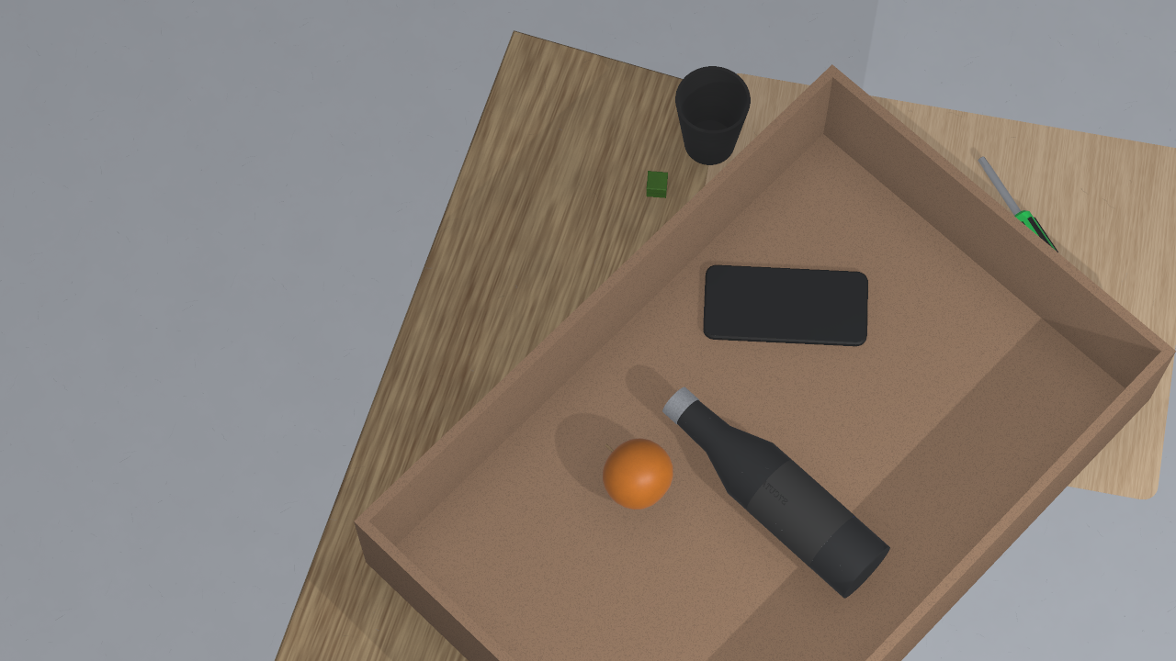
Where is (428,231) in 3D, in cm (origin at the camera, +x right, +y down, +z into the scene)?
(-19.7, -12.2, 329.3)

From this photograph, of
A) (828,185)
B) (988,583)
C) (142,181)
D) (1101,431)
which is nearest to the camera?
(1101,431)

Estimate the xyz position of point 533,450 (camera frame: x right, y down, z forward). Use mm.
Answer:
(-49, 108, 2390)

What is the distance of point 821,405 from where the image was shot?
240.4 centimetres

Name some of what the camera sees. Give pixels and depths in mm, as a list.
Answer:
- bottle (783,498): 2310 mm
- phone (785,305): 2431 mm

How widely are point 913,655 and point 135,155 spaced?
3.757ft

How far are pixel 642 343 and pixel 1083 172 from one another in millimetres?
449

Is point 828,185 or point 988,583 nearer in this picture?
point 828,185

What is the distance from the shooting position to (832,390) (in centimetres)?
240.9

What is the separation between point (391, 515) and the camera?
228.4 centimetres

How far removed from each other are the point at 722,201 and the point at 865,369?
0.201 m

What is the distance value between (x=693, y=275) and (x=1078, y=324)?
35.2 cm

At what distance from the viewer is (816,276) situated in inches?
96.11

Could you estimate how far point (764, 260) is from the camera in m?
2.457

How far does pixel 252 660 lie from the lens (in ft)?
10.150

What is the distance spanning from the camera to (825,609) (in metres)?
2.333

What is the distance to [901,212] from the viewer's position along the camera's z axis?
2473 mm

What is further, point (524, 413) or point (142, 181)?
point (142, 181)
